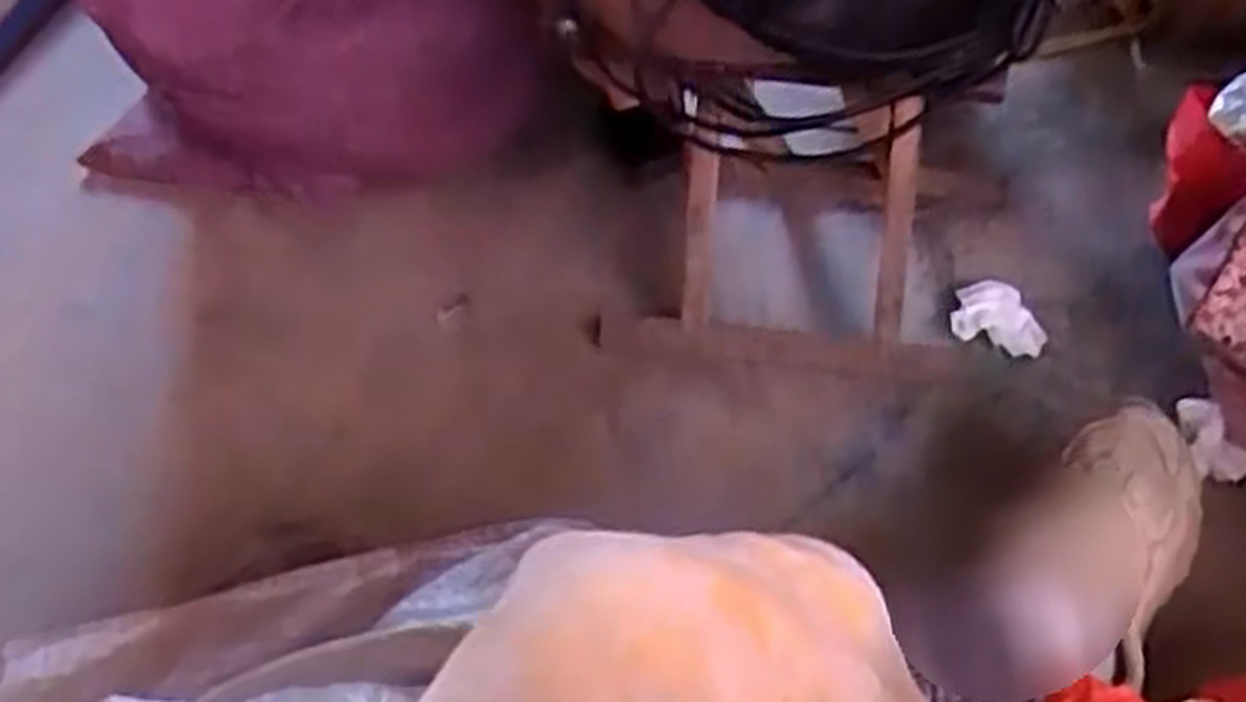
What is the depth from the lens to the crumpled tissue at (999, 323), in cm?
101.3
